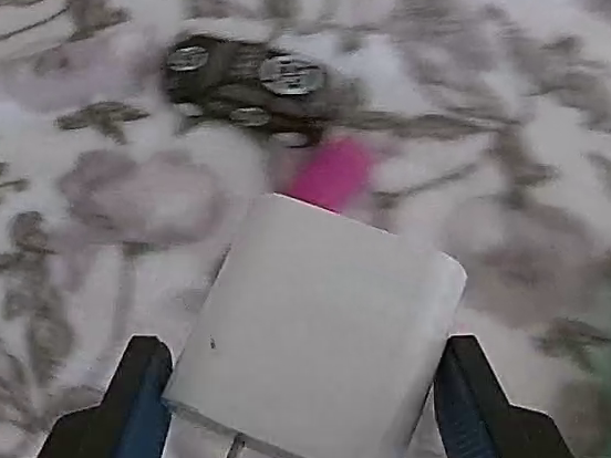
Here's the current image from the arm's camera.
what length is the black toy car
7.1 cm, roughly.
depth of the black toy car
I'd say 26.2 cm.
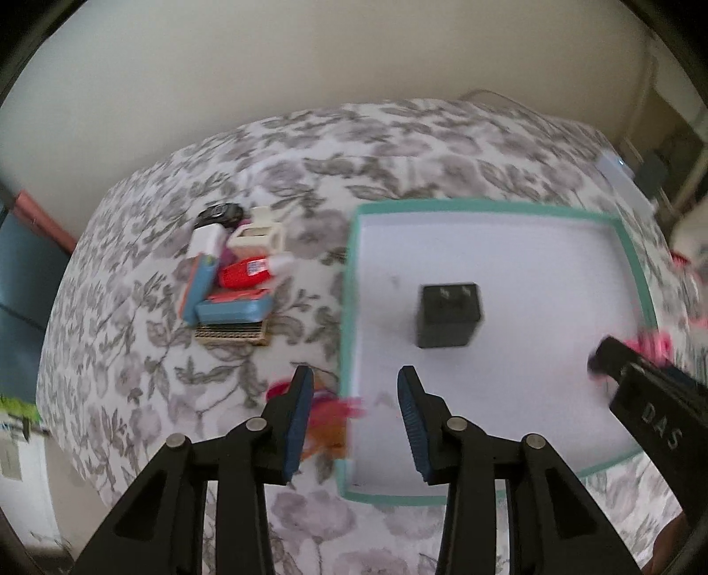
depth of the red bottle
I'd say 24.0 cm.
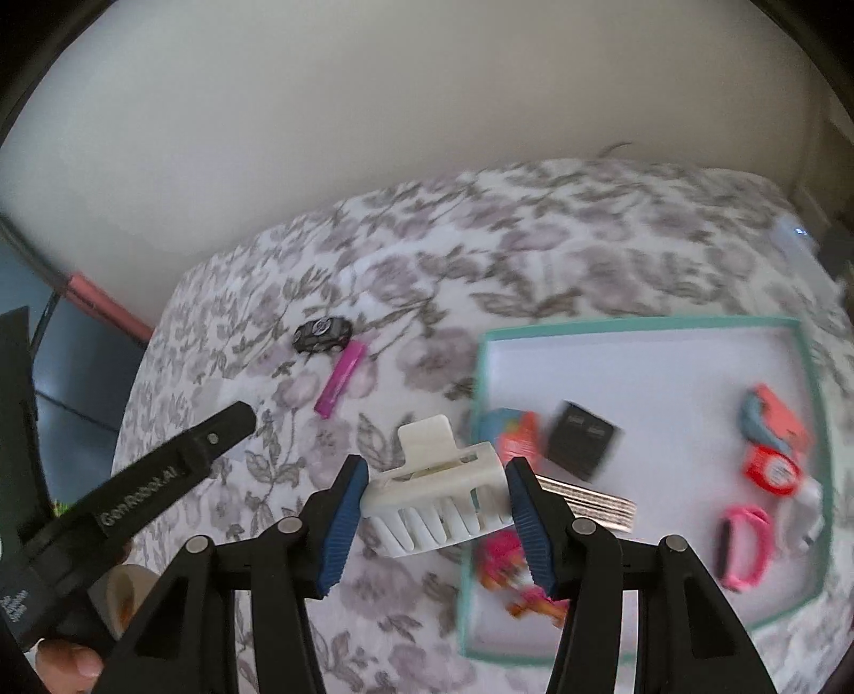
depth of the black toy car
I'd say 30.7 cm.
